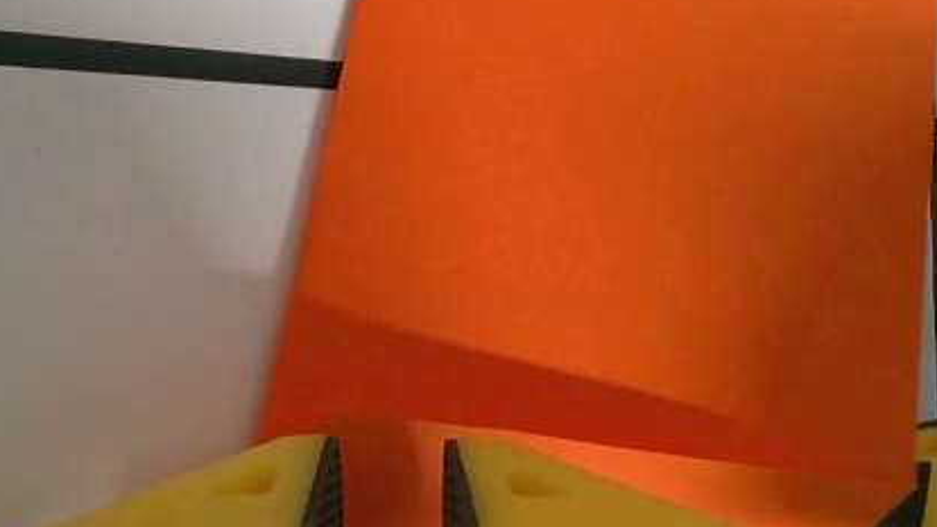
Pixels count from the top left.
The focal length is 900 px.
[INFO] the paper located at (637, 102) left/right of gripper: right
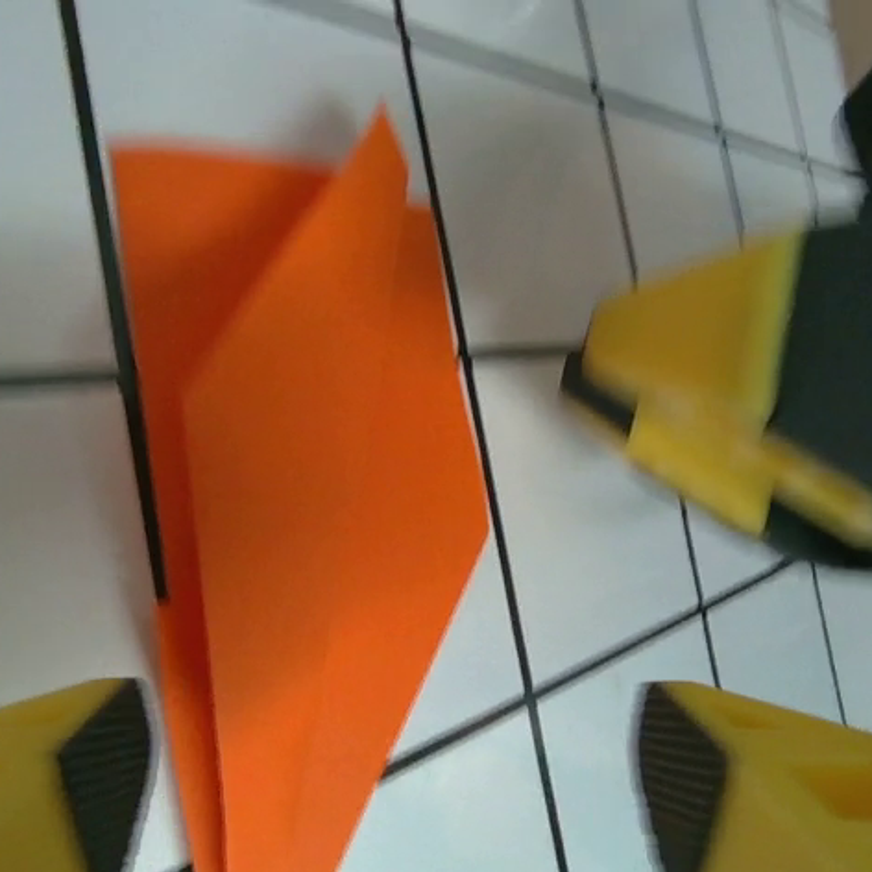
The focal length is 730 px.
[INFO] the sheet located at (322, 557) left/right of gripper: left
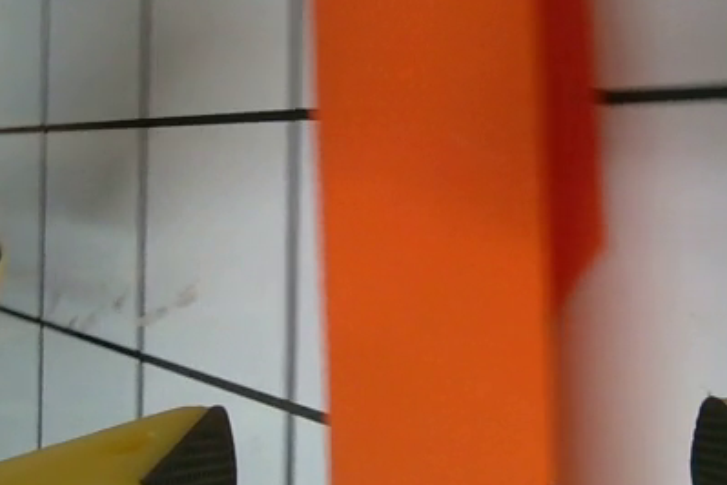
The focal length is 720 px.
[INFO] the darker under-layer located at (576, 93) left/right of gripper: right
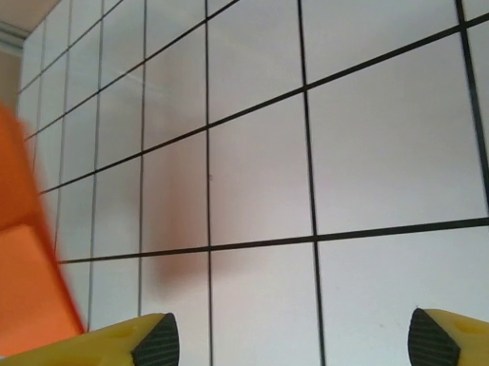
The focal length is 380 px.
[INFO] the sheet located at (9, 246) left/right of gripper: left
